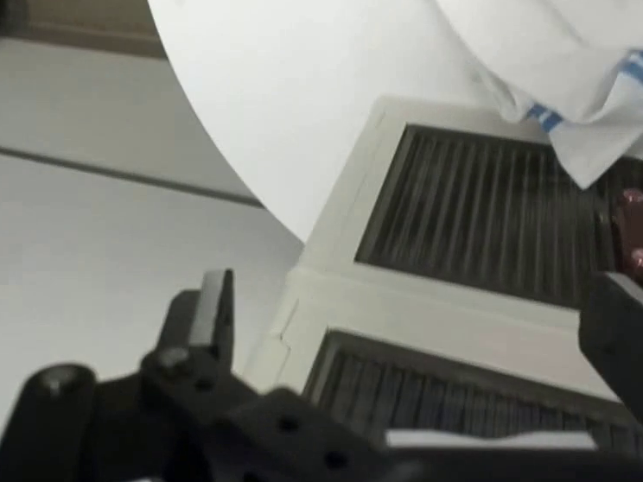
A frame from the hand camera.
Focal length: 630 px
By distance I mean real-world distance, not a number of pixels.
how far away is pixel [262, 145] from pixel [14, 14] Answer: Roughly 1.248 metres
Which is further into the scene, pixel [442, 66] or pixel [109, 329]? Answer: Pixel [109, 329]
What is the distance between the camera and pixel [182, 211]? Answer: Roughly 0.992 metres
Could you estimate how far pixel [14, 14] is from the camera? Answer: Roughly 1.606 metres
